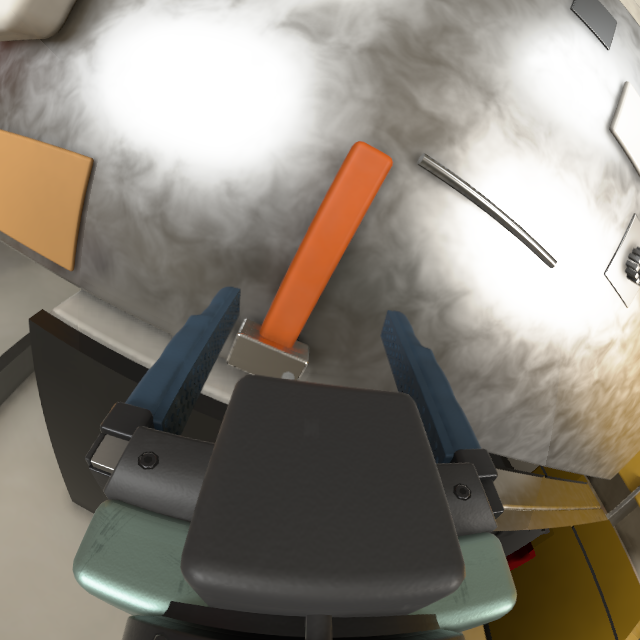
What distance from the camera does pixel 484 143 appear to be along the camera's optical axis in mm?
282

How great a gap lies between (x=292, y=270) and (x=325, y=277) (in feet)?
0.116

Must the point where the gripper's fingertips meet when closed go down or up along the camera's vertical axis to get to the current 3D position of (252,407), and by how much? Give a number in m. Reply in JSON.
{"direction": "down", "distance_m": 0.017}

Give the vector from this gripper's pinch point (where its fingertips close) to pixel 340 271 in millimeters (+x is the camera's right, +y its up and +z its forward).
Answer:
(28, 53, 191)

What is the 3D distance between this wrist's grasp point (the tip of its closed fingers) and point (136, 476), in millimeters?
130

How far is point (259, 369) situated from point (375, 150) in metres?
0.274

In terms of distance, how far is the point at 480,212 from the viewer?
0.321m

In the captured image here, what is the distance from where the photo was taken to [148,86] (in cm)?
24.9

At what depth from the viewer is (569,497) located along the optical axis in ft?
2.846

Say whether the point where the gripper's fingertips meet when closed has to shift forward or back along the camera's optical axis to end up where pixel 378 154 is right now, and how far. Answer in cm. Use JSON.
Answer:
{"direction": "forward", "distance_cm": 9.4}

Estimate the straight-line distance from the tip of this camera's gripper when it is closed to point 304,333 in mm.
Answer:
231

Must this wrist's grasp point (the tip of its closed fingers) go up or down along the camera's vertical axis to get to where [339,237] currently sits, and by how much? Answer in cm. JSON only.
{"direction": "up", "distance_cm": 7.9}

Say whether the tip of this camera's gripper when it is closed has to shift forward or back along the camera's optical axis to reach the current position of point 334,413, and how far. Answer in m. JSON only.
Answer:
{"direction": "back", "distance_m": 0.124}

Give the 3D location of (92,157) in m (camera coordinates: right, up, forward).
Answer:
(-0.295, 0.211, 0.283)

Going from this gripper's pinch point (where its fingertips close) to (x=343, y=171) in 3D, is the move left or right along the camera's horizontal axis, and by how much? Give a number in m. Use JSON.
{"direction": "right", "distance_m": 0.027}

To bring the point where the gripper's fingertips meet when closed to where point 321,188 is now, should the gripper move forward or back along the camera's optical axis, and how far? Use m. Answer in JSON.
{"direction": "forward", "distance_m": 0.147}

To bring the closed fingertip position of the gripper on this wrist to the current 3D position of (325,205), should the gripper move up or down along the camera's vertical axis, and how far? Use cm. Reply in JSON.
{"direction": "up", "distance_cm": 10.8}

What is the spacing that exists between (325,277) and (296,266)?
0.107ft

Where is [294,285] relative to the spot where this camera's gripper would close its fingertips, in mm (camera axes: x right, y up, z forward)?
(-23, 33, 157)

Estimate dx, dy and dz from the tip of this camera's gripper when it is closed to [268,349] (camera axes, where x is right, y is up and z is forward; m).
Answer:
(-0.055, -0.038, 0.178)
